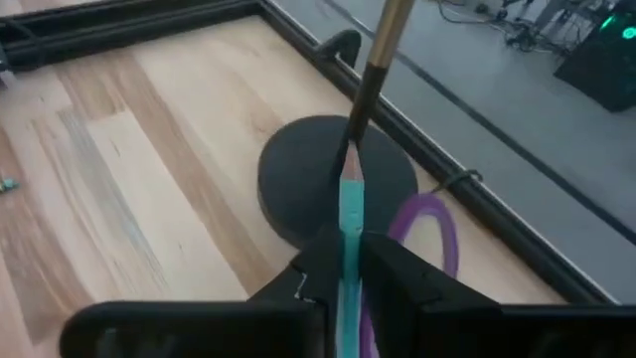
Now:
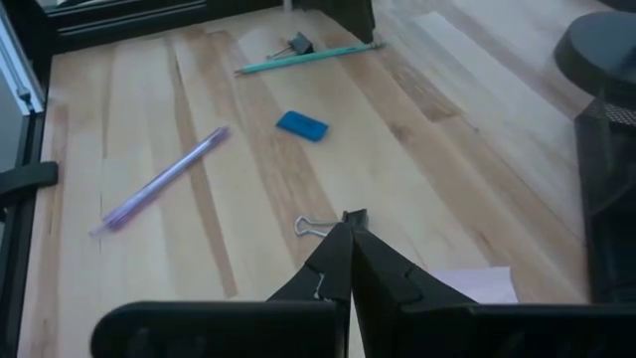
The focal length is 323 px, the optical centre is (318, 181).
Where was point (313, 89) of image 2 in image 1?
out of view
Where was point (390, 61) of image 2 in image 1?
[14, 216]
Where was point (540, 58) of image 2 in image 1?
[241, 180]
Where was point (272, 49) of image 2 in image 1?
out of view
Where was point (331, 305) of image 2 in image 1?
on the gripper
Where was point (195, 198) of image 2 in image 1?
out of view
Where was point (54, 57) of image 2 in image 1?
out of view
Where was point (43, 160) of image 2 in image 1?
out of view
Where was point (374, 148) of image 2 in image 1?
out of view
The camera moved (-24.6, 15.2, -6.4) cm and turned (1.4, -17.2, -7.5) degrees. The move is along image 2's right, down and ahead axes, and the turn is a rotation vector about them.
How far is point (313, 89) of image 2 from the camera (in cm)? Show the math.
Same point in image 1: out of view, so can't triangulate
Estimated depth ≈ 35.3 cm
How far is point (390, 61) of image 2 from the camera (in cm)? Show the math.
Same point in image 1: (14, 216)
Lens distortion: small
Without the rotation = (14, 216) rotated by (-1.4, 17.2, 7.5) degrees = (158, 190)
Disparity in x = 158 - 390 = -232 px
Pixels from centre = 158 - 318 = -160 px
Depth = (focal length · move right - pixels from centre · move ahead) / disparity = (323 · (-24.6) - (-160) · (-6.4)) / (-232) = (-7945.8 - 1024) / (-232) = -8969.8 / (-232) = 38.7 cm
